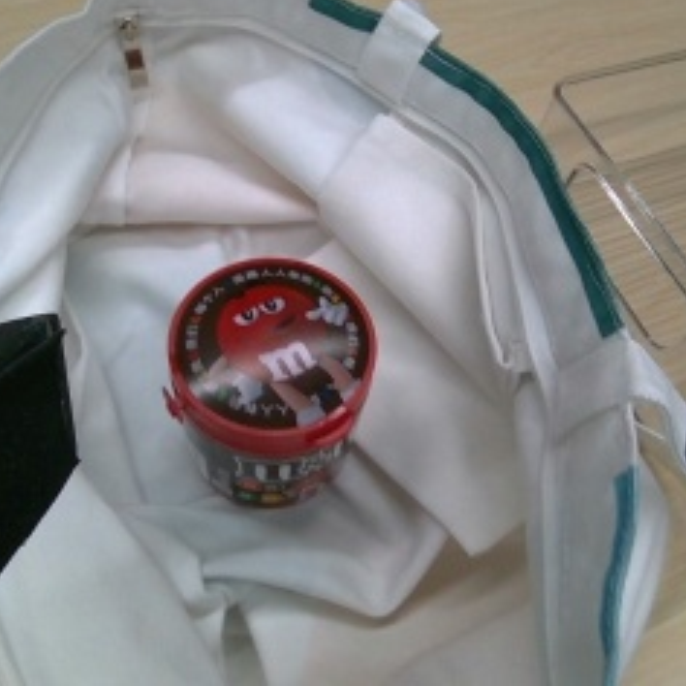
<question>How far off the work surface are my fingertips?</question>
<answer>The drop is 6.3 inches.</answer>
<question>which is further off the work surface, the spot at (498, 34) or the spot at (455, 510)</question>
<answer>It's the spot at (455, 510).</answer>
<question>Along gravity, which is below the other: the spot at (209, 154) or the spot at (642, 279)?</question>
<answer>It's the spot at (642, 279).</answer>
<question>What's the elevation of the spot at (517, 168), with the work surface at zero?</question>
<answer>Its height is 3.2 inches.</answer>
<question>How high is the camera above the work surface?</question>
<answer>The camera is at 10.2 inches.</answer>
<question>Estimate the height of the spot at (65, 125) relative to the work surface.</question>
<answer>It's 2.4 inches up.</answer>
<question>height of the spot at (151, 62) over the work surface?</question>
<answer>Its height is 2.0 inches.</answer>
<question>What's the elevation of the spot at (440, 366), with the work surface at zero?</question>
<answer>Its height is 0.6 inches.</answer>
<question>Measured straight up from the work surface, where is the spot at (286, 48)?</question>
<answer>Its height is 2.6 inches.</answer>
